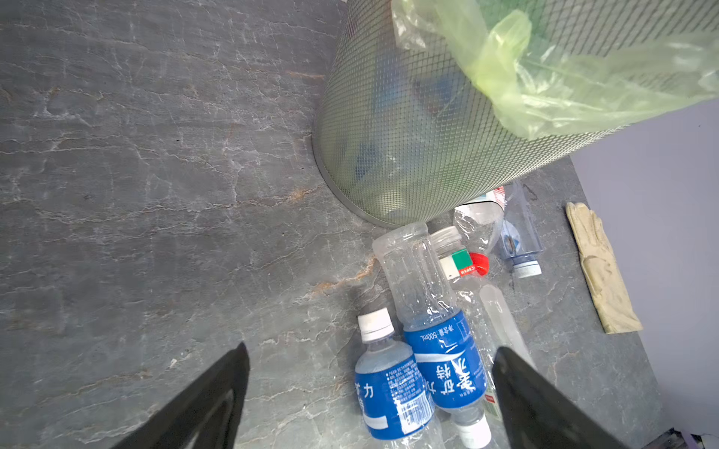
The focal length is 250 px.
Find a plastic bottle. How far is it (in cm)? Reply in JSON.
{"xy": [393, 395], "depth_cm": 20.3}
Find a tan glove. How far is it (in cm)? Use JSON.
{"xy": [603, 275], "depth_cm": 48.8}
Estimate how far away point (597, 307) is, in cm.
47.1
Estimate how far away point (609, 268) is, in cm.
51.3
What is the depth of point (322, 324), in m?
0.255
